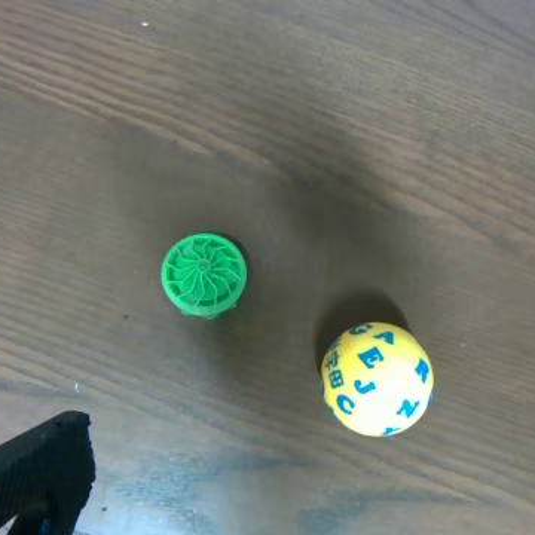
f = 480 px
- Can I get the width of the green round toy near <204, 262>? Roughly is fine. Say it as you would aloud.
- Five centimetres
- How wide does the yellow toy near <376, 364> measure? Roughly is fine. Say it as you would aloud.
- Six centimetres
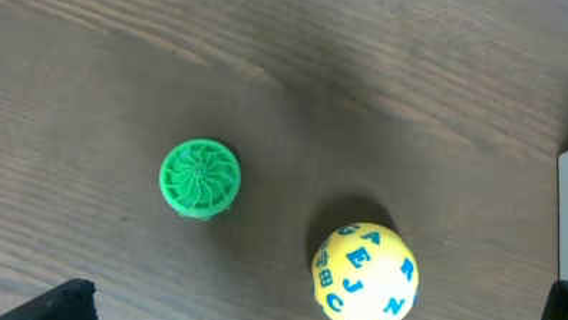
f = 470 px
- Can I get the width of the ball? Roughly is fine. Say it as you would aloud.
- Six centimetres
